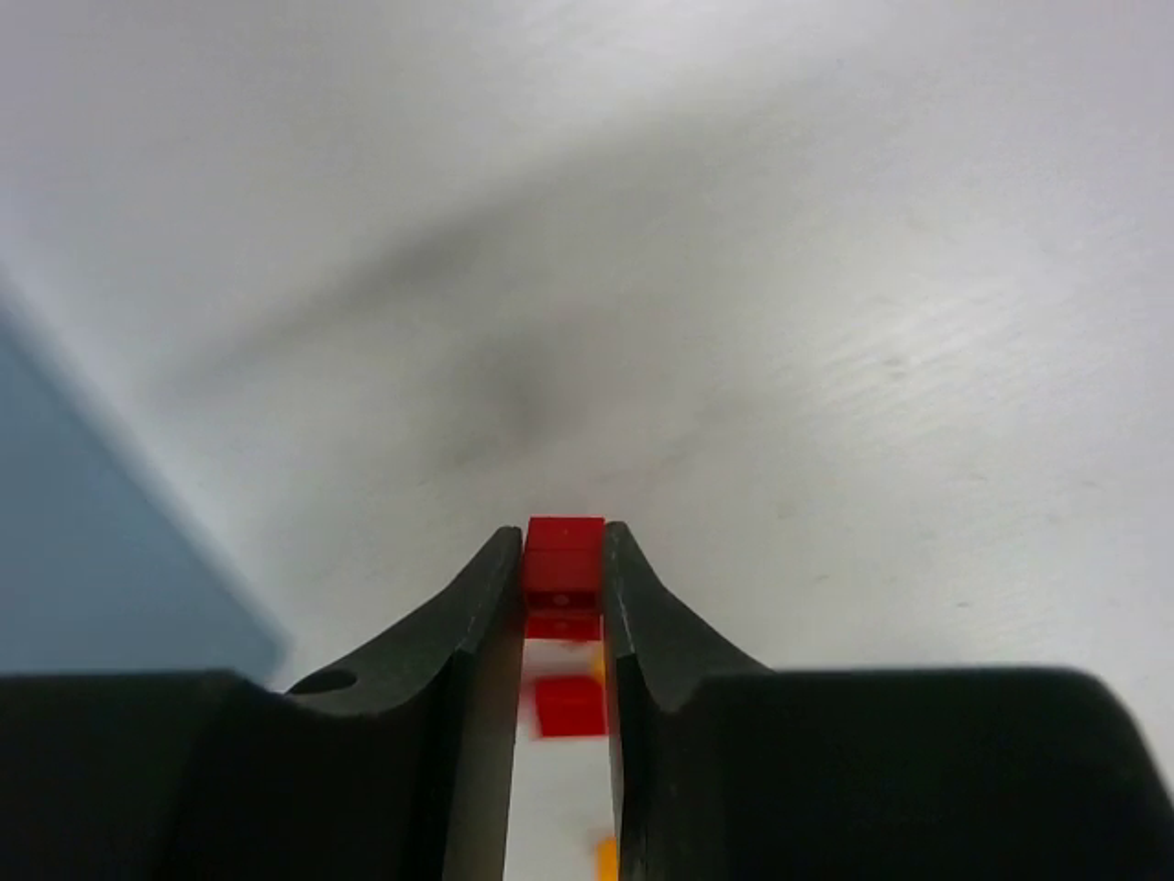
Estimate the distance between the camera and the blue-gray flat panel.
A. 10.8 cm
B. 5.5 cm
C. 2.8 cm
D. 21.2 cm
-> D.
